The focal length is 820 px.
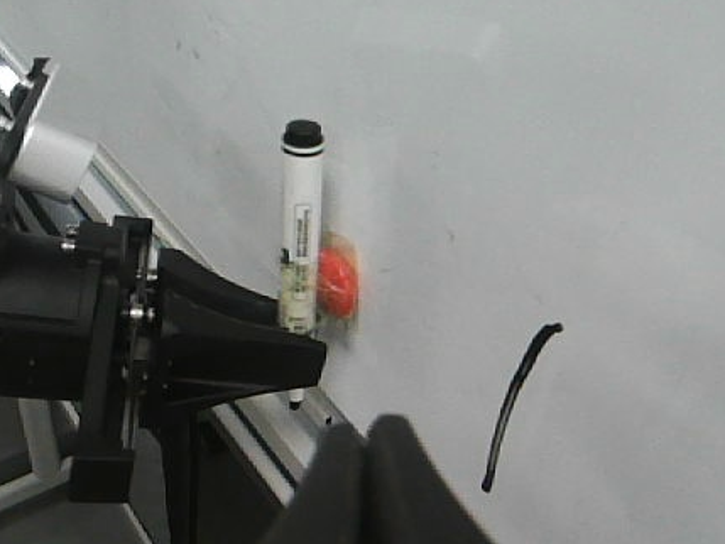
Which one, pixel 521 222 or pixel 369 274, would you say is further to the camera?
pixel 369 274

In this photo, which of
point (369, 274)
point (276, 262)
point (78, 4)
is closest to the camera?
point (369, 274)

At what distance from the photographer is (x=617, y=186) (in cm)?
21.0

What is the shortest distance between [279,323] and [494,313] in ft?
0.348

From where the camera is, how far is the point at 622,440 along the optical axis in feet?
0.774

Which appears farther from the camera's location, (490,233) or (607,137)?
(490,233)

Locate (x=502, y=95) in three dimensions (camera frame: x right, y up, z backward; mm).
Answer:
(40, 50, -233)

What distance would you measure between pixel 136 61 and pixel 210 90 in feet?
0.283

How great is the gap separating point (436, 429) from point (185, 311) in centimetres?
10.5

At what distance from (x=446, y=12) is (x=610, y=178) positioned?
0.236 ft

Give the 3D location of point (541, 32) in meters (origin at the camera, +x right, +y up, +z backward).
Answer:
(0.047, 0.063, -0.216)

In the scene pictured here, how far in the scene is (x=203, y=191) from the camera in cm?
42.5

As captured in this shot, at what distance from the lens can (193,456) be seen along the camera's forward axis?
0.645 m

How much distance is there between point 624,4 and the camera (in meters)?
0.193

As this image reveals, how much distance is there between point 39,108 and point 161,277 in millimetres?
84

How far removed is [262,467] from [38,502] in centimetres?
93.9

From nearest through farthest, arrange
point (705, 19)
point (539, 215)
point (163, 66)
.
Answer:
point (705, 19), point (539, 215), point (163, 66)

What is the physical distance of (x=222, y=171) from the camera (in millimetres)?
400

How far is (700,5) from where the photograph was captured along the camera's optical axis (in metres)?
0.179

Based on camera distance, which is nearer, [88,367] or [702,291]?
[702,291]

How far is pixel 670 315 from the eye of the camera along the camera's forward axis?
209 millimetres

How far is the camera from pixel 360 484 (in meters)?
0.093

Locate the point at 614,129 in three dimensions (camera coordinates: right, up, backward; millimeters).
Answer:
(63, 36, -206)
